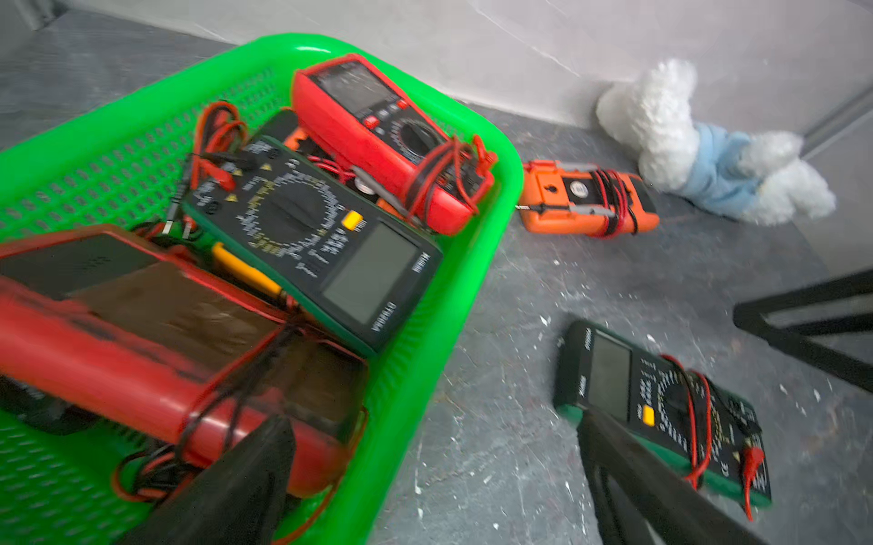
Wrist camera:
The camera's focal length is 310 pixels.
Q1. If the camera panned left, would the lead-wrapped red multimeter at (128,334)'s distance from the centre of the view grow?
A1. no

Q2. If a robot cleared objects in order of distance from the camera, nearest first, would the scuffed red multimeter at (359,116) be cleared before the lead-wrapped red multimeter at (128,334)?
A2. no

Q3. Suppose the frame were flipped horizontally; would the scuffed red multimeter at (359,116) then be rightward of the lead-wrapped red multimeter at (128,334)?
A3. no

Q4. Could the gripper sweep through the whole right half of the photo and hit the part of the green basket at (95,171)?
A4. no

